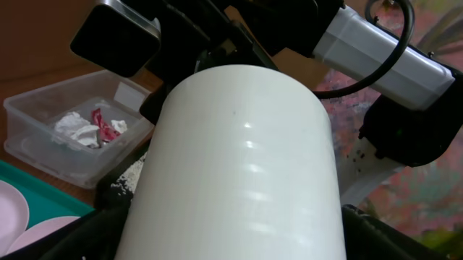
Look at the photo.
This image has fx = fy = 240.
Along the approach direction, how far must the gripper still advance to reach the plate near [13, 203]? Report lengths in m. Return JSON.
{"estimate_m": 0.204}
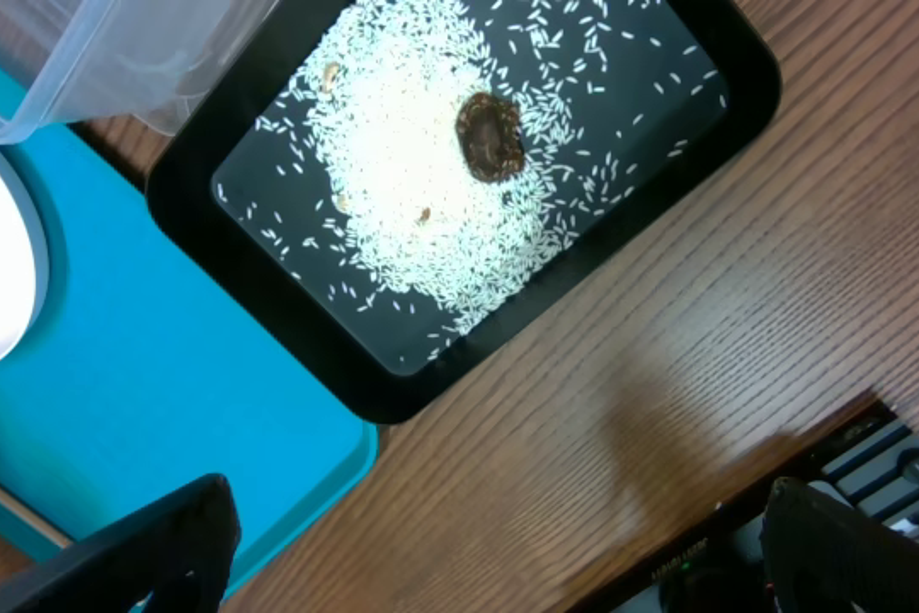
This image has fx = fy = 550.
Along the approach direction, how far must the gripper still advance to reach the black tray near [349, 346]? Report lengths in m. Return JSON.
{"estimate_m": 0.226}
